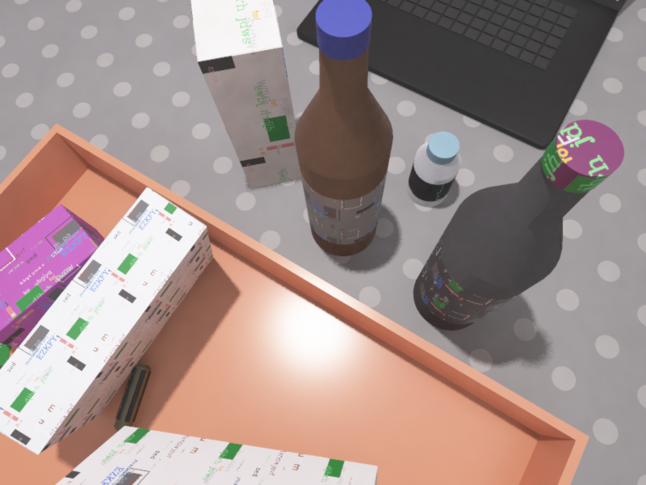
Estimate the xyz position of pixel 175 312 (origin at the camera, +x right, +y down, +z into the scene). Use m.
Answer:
(-0.161, 0.076, 0.497)

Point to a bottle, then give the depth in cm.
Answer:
[513, 229], 27.2 cm

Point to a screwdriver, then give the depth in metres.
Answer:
(132,396), 0.453 metres

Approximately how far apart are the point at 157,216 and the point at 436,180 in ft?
0.896

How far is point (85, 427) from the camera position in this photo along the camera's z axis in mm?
461

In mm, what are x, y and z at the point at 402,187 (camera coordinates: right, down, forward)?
(94, -64, 539)

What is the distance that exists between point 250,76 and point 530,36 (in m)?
0.415

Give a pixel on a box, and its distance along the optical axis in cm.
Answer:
(102, 323), 33.7 cm

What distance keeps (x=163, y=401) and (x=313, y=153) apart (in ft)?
1.005

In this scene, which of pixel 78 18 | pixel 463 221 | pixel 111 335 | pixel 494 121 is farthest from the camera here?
pixel 78 18

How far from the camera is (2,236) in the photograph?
502 mm

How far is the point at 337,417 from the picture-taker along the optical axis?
0.454 m

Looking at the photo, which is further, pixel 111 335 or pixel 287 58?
pixel 287 58

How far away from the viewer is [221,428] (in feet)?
1.495

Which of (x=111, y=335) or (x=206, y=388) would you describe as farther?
(x=206, y=388)

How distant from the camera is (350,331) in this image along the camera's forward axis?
48.2cm

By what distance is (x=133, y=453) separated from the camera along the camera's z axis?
0.960 ft

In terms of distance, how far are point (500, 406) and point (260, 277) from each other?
275mm

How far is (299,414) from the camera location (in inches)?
17.99

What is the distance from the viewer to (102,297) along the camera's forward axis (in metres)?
0.340
